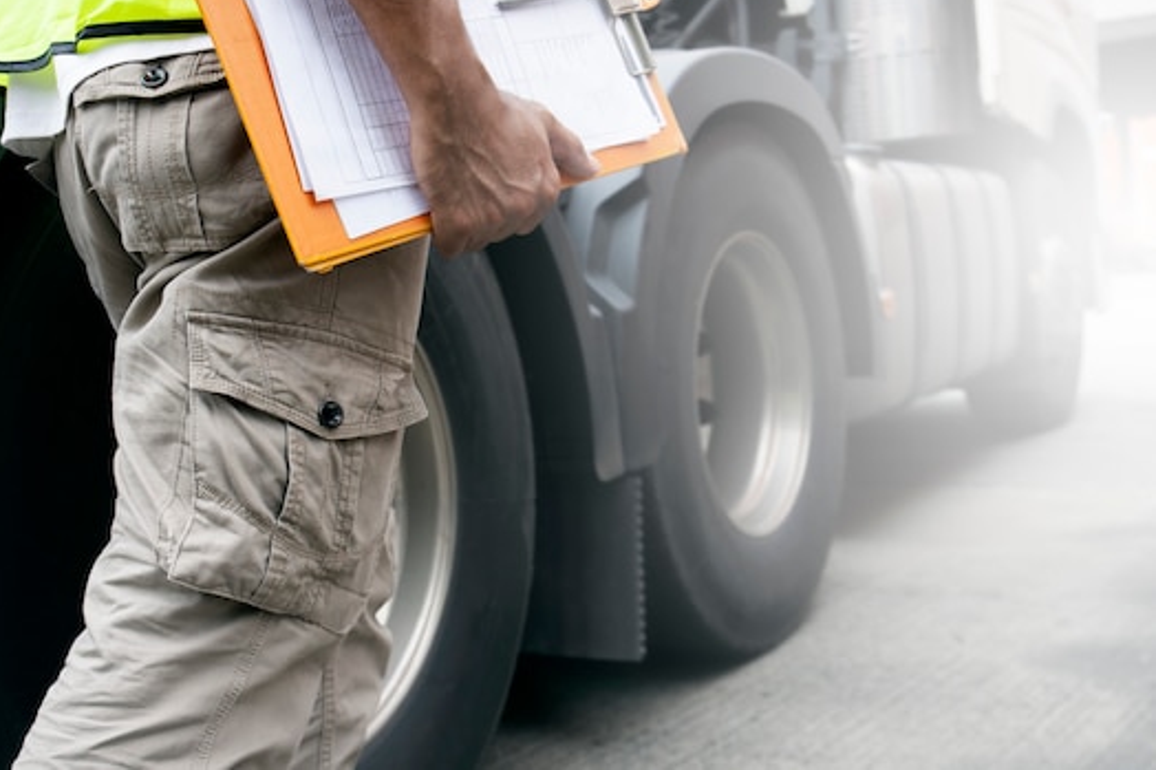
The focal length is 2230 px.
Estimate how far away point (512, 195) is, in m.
1.472
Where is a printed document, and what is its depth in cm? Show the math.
Pixel: (508, 40)
Edge pixels: (265, 54), (609, 14)
Apparent size = sqrt((609 - 265)**2 + (54 - 14)**2) = 346 px
Actual size ~ 23.9 cm
Distance = focal length * actual size / apparent size = 2230 * 23.9 / 346 = 154.0 cm
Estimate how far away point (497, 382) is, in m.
2.077
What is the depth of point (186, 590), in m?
1.447
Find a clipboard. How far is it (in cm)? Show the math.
Pixel: (270, 122)
Edge pixels: (221, 65), (680, 153)
Apparent size = sqrt((680 - 221)**2 + (153 - 65)**2) = 467 px
Actual size ~ 29.8 cm
Distance = focal length * actual size / apparent size = 2230 * 29.8 / 467 = 142.3 cm
